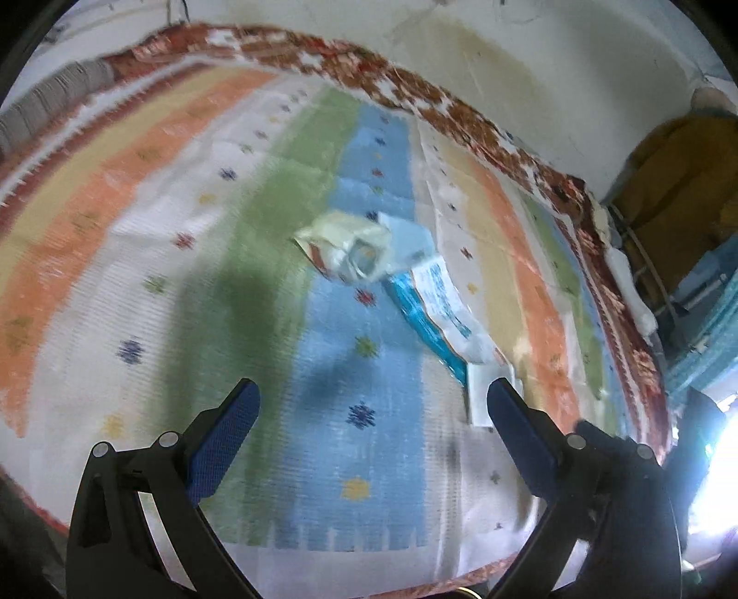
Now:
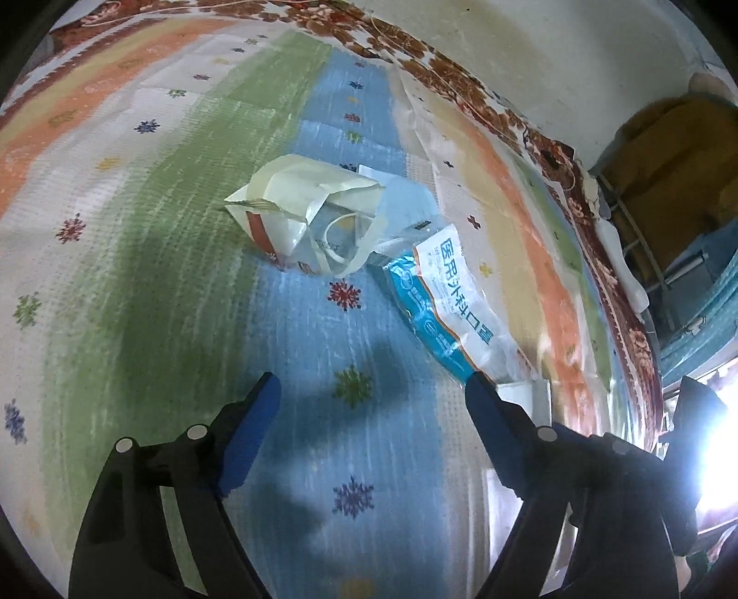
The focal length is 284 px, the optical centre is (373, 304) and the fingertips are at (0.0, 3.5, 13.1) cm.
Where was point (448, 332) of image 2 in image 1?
[434, 326]
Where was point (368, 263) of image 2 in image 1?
[381, 278]
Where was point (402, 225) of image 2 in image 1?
[405, 254]
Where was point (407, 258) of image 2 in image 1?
[406, 276]
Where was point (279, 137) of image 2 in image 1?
[324, 191]
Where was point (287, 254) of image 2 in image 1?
[332, 269]
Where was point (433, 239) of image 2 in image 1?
[425, 264]
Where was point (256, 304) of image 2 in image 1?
[313, 298]
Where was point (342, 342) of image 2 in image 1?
[363, 324]
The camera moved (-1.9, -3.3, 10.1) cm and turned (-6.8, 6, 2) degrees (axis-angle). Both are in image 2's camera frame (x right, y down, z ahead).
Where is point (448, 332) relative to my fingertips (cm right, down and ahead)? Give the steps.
In image 1: (434, 326)
Lens distortion: small
Without the rotation = (434, 326) rotated by (6.8, -6, -2) degrees = (403, 291)
Shift in x = 403 − 448 = -45 px
Pixels from centre = 403 − 373 = 30 px
Depth = (focal length × move right − pixels from centre × move ahead) ÷ shift = (284 × (-1.9) − 30 × 10.1) ÷ (-45) = (-539.6 − 303) ÷ (-45) = -842.6 ÷ (-45) = 18.7 cm
Right of the camera ≈ 5.1 cm
Down from the camera ≈ 1.9 cm
Offset = (right, down, depth) − fingertips = (5.1, 1.9, 18.7) − (0.0, 3.5, 13.1) = (5.1, -1.6, 5.6) cm
Between the fingers? no
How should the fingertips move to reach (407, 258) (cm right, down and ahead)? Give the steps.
In image 1: (406, 276)
Lens distortion: small
Without the rotation = (406, 276) rotated by (6.8, -6, -2) degrees = (375, 241)
Shift in x = 375 − 407 = -32 px
Pixels from centre = 375 − 373 = 2 px
Depth = (focal length × move right − pixels from centre × move ahead) ÷ shift = (284 × (-1.9) − 2 × 10.1) ÷ (-32) = (-539.6 − 20.2) ÷ (-32) = -559.8 ÷ (-32) = 17.5 cm
Right of the camera = (x − centre x) × depth ÷ focal length = (407 − 373) × 17.5 ÷ 284 = 2.1 cm
Down from the camera = (y − centre y) × depth ÷ focal length = (258 − 304) × 17.5 ÷ 284 = -2.8 cm
Offset = (right, down, depth) − fingertips = (2.1, -2.8, 17.5) − (0.0, 3.5, 13.1) = (2.1, -6.3, 4.4) cm
Between the fingers? no
